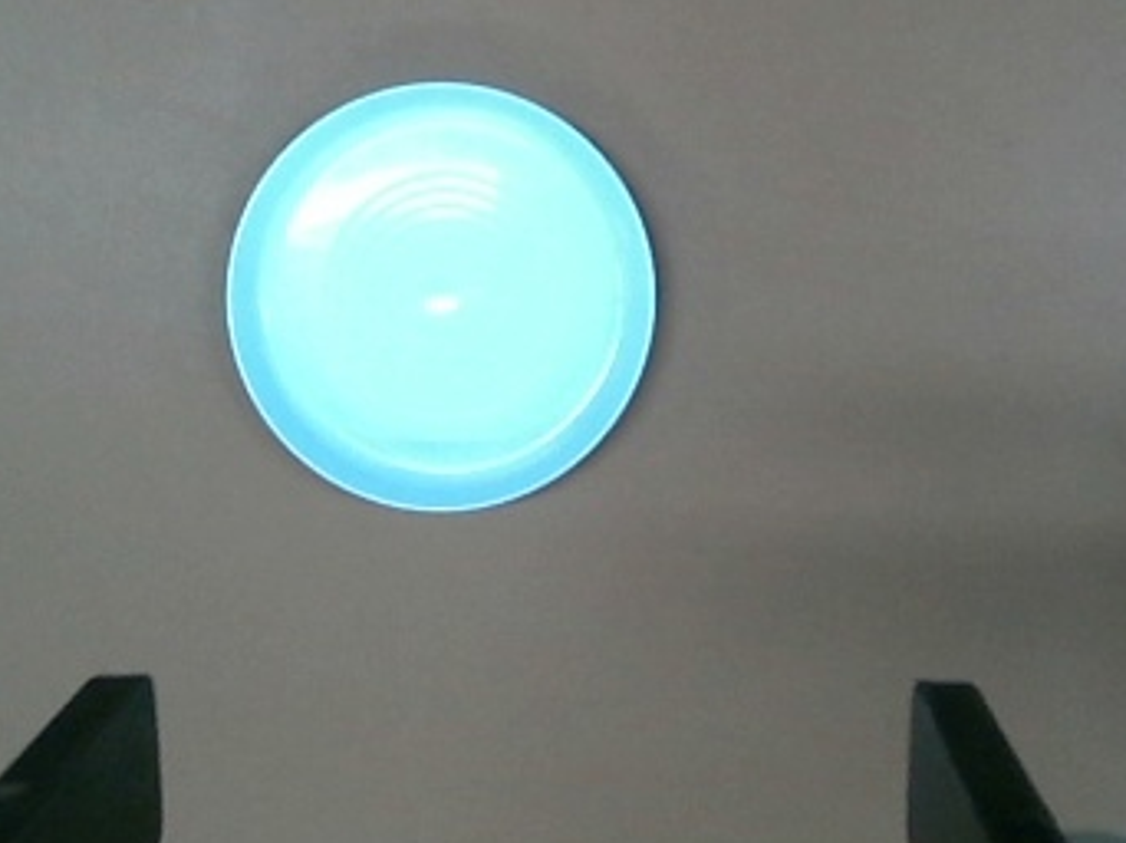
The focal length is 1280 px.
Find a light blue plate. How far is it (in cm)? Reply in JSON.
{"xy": [439, 258], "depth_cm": 56.5}
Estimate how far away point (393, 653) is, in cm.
57.0
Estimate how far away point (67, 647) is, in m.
0.57
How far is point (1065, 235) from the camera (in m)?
0.57
